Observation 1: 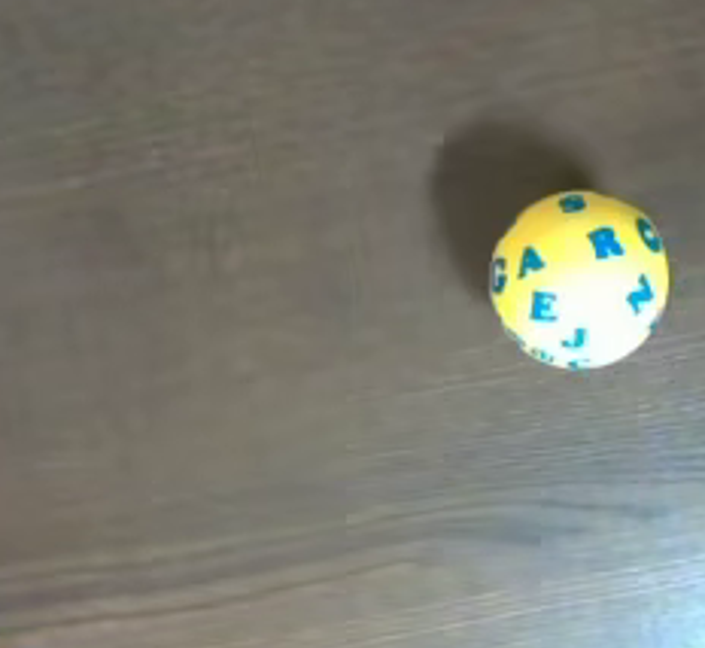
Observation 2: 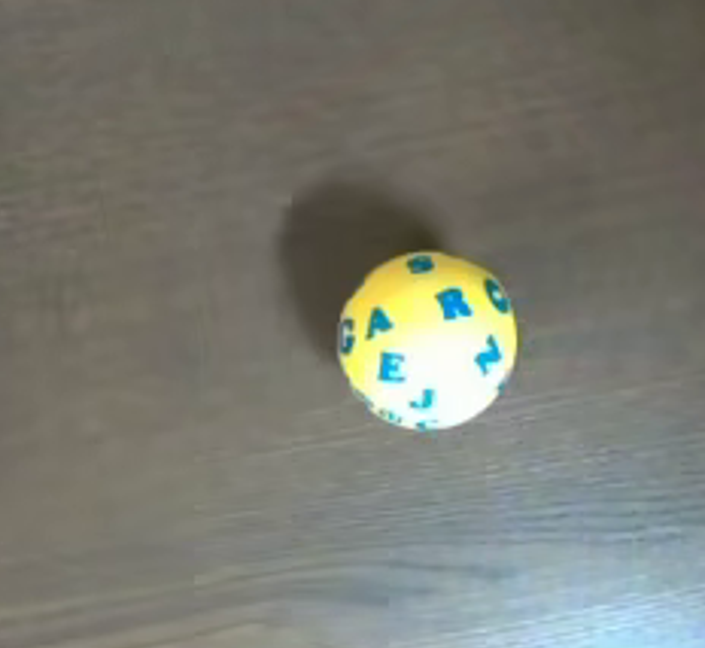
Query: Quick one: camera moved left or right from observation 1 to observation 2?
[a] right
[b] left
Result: a
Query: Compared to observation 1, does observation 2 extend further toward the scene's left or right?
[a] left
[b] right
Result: b
